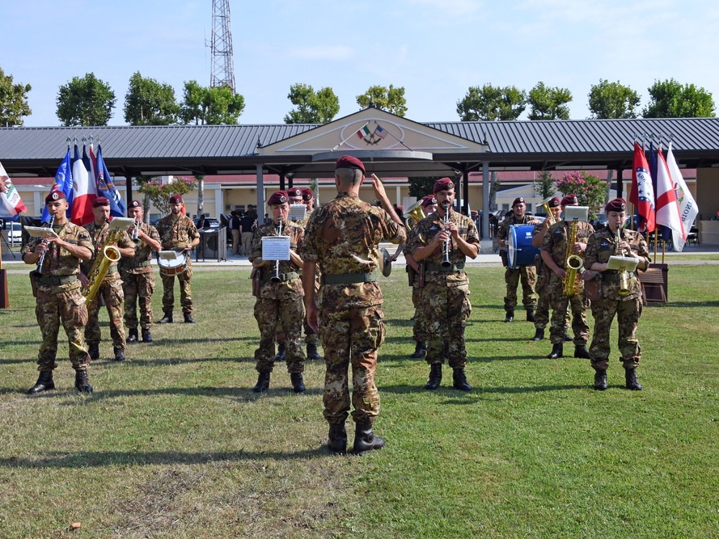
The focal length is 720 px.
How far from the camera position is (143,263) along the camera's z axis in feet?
36.1

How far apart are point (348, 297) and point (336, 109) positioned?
6020 cm

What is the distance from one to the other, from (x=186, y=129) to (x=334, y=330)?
2988cm

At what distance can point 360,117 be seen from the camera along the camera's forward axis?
27.9 meters

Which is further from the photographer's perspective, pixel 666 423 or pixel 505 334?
pixel 505 334

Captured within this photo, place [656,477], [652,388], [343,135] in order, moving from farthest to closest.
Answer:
1. [343,135]
2. [652,388]
3. [656,477]

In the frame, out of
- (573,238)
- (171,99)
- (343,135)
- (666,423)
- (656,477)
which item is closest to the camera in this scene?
(656,477)

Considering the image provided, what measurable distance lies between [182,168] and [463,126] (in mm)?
12865

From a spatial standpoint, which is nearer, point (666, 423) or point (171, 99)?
point (666, 423)

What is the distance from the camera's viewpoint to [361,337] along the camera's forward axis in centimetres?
556

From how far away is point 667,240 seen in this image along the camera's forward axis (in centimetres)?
1438

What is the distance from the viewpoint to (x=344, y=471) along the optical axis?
5.24 meters

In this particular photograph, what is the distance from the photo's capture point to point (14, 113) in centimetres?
4823

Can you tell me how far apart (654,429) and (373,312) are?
8.61ft

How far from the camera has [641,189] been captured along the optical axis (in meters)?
14.0

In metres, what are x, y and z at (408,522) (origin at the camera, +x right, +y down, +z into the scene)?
(0.30, 1.52, 4.36)

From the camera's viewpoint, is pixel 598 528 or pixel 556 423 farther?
pixel 556 423

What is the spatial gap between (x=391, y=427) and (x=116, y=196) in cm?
1345

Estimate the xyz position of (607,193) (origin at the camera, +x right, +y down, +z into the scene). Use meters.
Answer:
(16.10, -4.93, 47.29)

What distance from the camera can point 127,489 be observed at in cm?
490

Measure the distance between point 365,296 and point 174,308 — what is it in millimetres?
9956

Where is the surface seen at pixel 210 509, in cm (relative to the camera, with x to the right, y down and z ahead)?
(-95, 153, 458)

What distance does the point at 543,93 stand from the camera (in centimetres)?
6430
